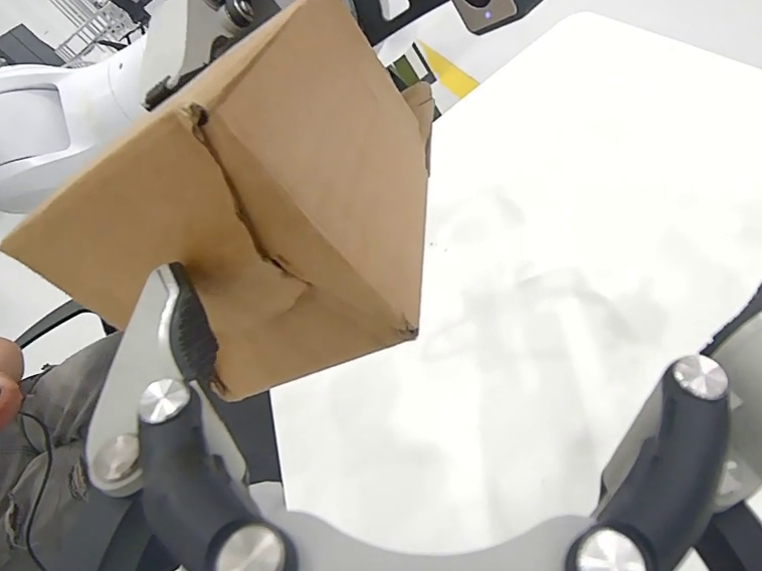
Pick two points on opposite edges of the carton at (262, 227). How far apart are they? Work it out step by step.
Physical size ≈ 8.5 cm
Opposite edges: (160, 107), (369, 353)
Size in the image = √((369 − 160)² + (353 − 107)²) = 323 px
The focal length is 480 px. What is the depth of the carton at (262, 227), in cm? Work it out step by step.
Depth = focal length × physical size ÷ size in the image = 480 × 8.5 ÷ 323 = 12.6 cm
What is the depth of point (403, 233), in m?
0.157
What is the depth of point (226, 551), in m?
0.056
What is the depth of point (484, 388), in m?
0.397
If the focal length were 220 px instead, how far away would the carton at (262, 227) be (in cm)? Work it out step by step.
Depth = focal length × physical size ÷ size in the image = 220 × 8.5 ÷ 323 = 5.8 cm
